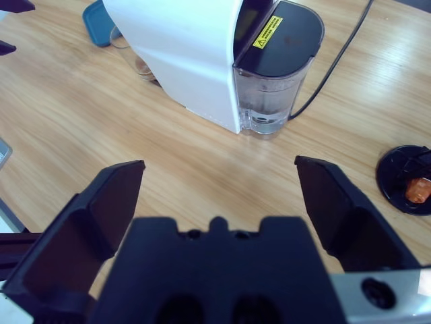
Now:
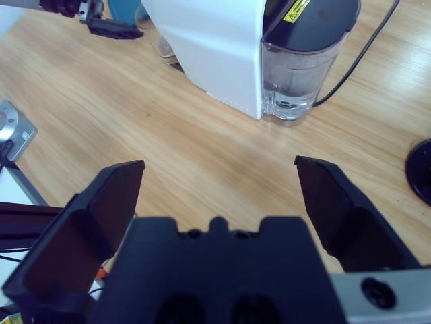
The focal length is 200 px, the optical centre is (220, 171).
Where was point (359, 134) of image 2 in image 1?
[332, 145]
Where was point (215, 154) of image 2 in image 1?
[197, 169]
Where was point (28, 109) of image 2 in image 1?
[3, 129]
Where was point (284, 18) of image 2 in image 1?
[254, 44]
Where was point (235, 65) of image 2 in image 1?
[211, 86]
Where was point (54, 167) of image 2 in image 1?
[31, 189]
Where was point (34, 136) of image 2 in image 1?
[8, 157]
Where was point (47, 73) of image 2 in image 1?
[21, 90]
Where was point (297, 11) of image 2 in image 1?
[266, 37]
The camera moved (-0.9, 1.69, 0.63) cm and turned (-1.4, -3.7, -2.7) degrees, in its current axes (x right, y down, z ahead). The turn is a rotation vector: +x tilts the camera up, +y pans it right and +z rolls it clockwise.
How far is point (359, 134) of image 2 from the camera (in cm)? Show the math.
In image 1: (332, 145)
Lens distortion: small
Corrected for the turn = (332, 145) rotated by (1.4, 3.7, 2.7) degrees = (351, 145)
Shift in y = 145 - 134 = 11 px
Pixels from centre = 145 - 171 = -26 px
Depth = (focal length * move down - pixels from centre * move ahead) / shift = (200 * 1.69 - (-26) * 0.63) / 11 = (338 - (-16.38)) / 11 = 354.38 / 11 = 32.2 cm
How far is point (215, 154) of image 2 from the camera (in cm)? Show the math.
In image 1: (197, 169)
Lens distortion: small
Corrected for the turn = (197, 169) rotated by (1.4, 3.7, 2.7) degrees = (210, 163)
Shift in y = 163 - 154 = 9 px, too small to triangulate
Estimated depth: about 36.6 cm
